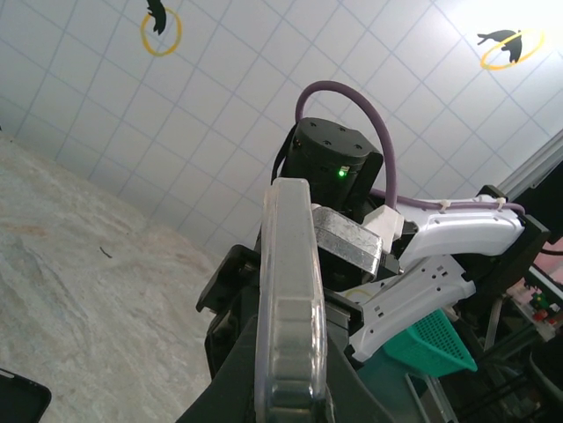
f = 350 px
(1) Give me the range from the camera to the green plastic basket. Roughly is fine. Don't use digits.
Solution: eighty-two centimetres
